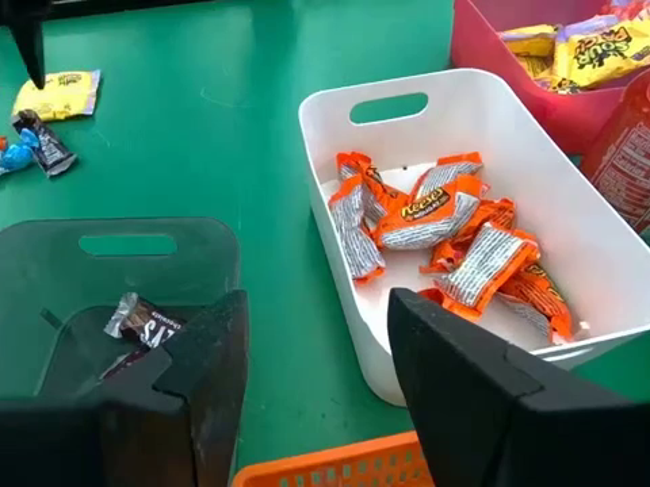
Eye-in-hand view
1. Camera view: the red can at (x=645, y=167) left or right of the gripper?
right
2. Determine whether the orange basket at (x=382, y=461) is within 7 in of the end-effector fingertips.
yes
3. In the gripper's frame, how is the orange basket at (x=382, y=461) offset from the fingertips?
3.6 cm right / 10.0 cm down / 4.8 cm forward.
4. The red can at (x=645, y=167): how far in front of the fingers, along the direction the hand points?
13.0 cm forward.
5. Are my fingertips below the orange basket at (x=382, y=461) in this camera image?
No.
